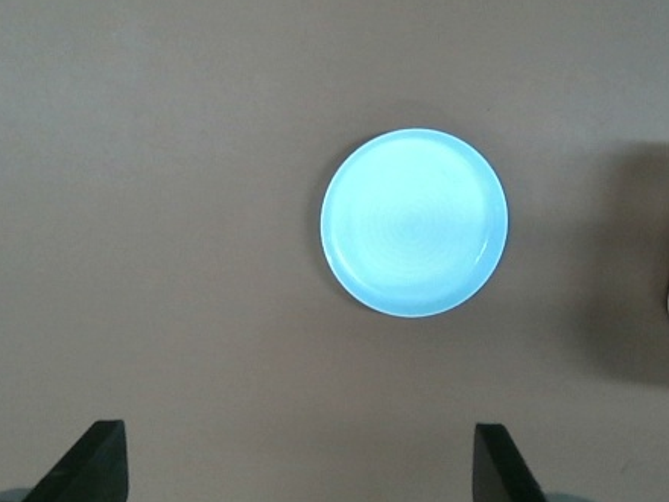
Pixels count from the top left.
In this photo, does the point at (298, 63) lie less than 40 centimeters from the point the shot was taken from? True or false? False.
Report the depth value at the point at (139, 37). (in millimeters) 551 millimeters.
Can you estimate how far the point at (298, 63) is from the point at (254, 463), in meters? 0.411 meters.
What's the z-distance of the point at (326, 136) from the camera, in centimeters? 57.9 centimeters.
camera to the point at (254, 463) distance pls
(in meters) 0.624 meters.
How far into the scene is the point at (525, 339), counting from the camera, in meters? 0.626 meters.
